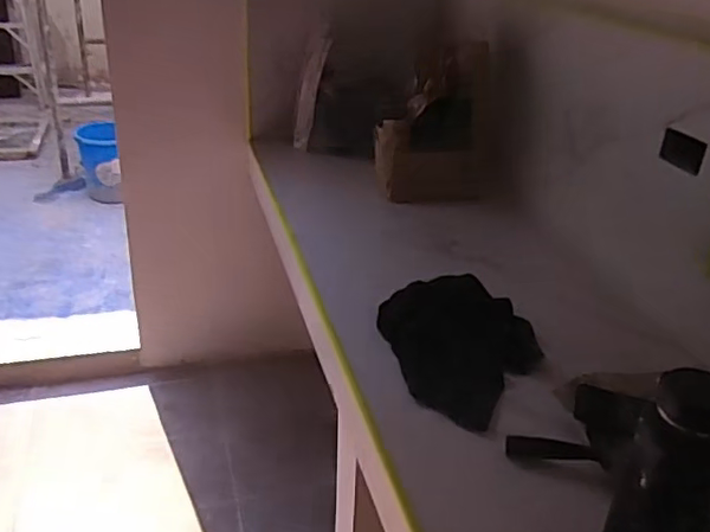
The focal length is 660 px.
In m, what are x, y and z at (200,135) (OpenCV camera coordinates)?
(-0.574, -0.484, 2.458)

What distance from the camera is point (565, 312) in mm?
1450

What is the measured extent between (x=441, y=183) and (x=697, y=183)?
0.699m

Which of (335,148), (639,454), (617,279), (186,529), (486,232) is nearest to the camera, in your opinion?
(639,454)

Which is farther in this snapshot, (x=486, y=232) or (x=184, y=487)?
(x=184, y=487)

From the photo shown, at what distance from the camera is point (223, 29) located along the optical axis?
7.574 feet

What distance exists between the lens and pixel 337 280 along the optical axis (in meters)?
1.463

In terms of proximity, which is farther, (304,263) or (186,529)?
(186,529)

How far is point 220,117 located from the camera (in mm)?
2454

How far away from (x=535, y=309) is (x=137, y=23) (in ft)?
5.268

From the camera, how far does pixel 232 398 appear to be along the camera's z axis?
2446 mm

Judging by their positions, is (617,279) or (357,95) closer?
(617,279)

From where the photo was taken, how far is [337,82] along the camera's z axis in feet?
7.110

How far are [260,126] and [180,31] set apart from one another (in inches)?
16.64

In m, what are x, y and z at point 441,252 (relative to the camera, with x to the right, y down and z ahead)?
(0.209, -0.031, 1.599)

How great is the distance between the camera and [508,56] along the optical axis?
5.716 feet

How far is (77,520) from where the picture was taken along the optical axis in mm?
2002

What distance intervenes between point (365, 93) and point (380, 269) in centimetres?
85.2

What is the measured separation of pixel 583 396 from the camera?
102.2 cm

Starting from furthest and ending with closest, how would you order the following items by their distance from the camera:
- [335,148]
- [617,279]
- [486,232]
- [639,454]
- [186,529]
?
[335,148] > [186,529] > [486,232] > [617,279] > [639,454]

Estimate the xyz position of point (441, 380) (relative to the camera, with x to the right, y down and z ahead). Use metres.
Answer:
(0.142, 0.187, 1.089)

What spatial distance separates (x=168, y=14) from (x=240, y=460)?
4.947 ft

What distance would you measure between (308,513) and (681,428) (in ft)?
4.732
